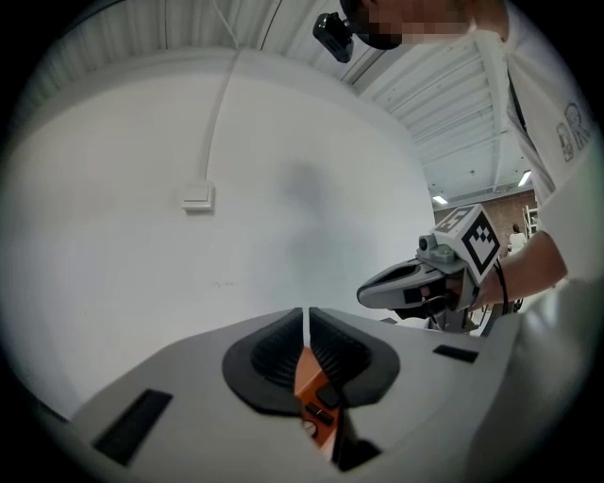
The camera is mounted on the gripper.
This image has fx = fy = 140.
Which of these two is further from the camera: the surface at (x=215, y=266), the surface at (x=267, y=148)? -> the surface at (x=267, y=148)
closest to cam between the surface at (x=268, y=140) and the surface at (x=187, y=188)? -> the surface at (x=187, y=188)
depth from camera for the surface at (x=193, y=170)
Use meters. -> about 0.372 m
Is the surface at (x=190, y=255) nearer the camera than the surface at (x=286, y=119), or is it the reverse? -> the surface at (x=190, y=255)
